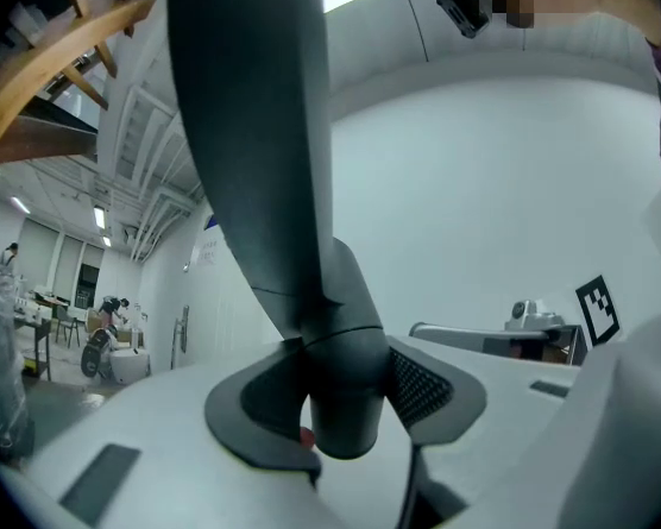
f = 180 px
estimated depth of point x=458, y=265 (centimeters):
43.0
farther target (point x=339, y=105, point x=345, y=207):
point x=339, y=105
point x=451, y=125 depth (centimeters):
51.9
point x=410, y=171 depth from viewpoint (centimeters):
57.1
more remote of point x=207, y=243 and point x=454, y=143:
point x=207, y=243
real distance point x=410, y=171 to point x=454, y=143 (centimeters):
22.0
